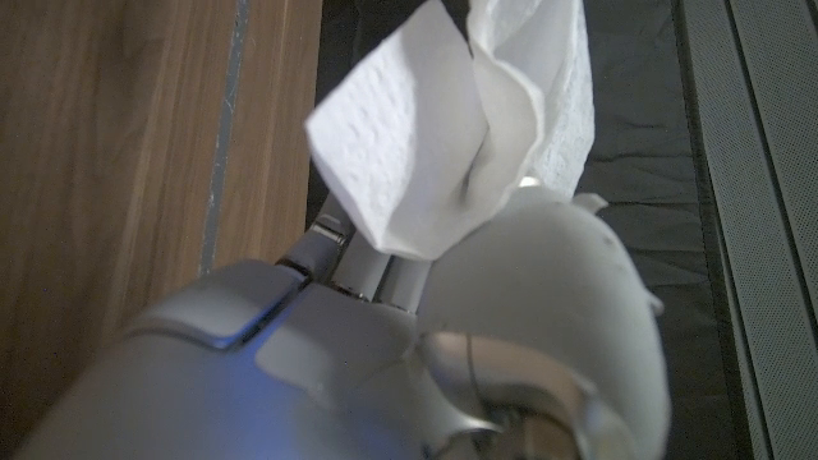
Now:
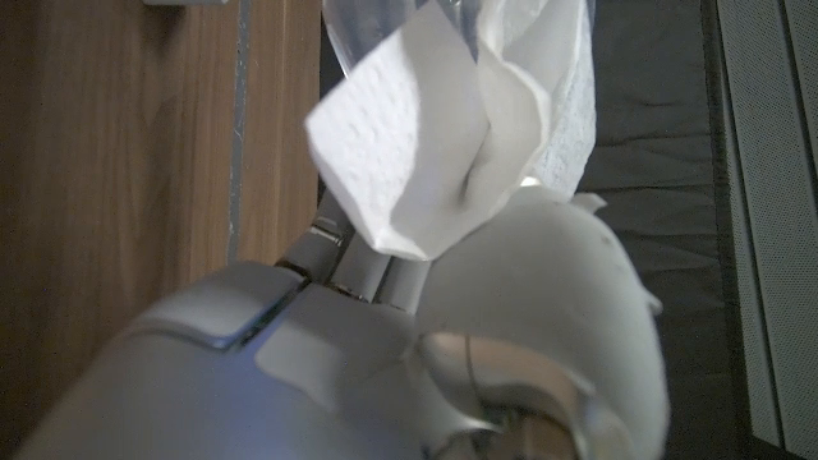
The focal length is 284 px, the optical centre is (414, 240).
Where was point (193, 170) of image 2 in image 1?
[174, 123]
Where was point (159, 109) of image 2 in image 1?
[141, 44]
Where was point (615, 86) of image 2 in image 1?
[603, 106]
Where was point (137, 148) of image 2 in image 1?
[109, 75]
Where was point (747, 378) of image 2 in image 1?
[744, 399]
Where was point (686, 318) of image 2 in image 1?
[681, 335]
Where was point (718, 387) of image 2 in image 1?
[717, 409]
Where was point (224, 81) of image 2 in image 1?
[218, 45]
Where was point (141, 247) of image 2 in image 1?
[100, 188]
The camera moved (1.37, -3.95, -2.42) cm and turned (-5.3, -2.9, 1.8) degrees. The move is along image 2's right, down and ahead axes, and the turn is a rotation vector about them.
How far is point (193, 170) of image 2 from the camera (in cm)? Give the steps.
In image 1: (174, 123)
Lens distortion: small, but non-square pixels can throw off triangulation
Depth by eye: about 23.0 cm
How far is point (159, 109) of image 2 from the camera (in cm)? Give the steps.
In image 1: (141, 44)
Lens distortion: small, but non-square pixels can throw off triangulation
Depth by eye: about 19.9 cm
